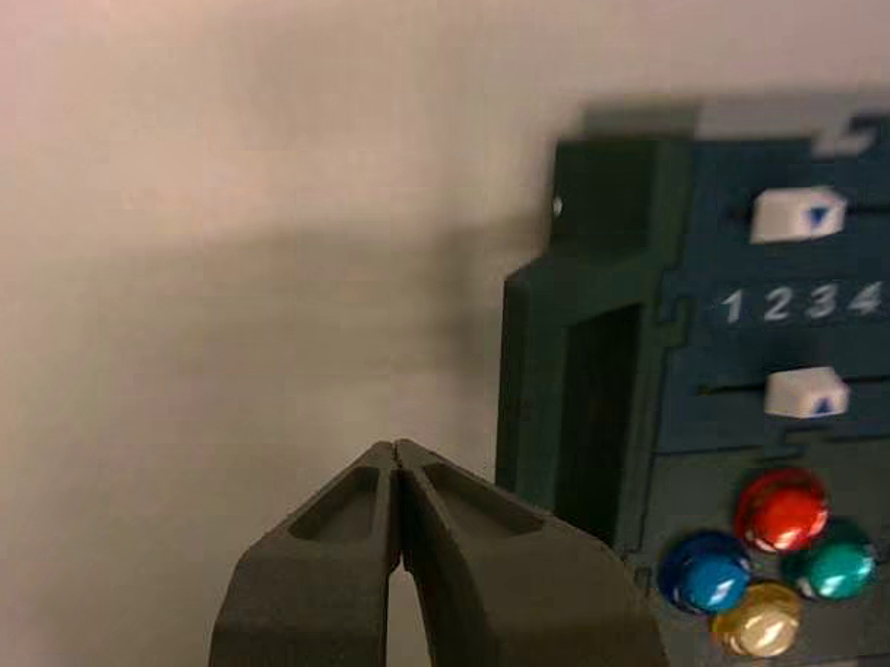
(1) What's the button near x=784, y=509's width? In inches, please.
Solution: 1.3 inches
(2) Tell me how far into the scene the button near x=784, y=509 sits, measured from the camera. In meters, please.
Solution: 0.219 meters
